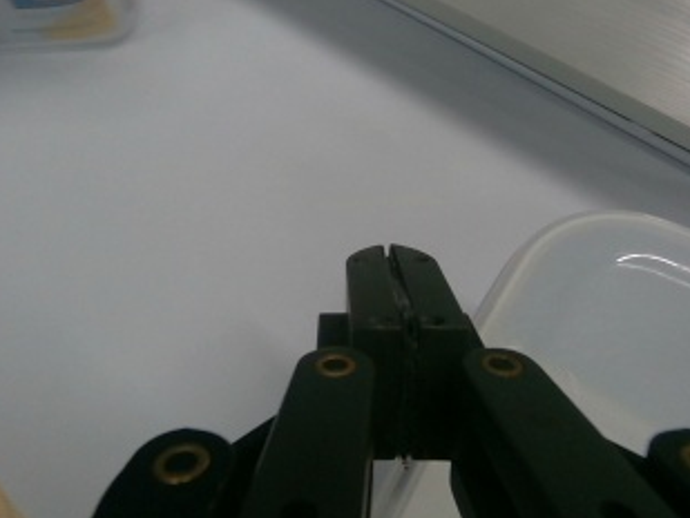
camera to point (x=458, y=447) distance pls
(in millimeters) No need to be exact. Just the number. 75
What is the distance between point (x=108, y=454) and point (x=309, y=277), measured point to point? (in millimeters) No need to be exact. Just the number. 84
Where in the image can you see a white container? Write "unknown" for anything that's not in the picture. (x=655, y=336)
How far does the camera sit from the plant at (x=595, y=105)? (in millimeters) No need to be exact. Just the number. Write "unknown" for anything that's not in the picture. unknown
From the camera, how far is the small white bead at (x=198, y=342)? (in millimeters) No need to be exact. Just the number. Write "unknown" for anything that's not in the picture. unknown
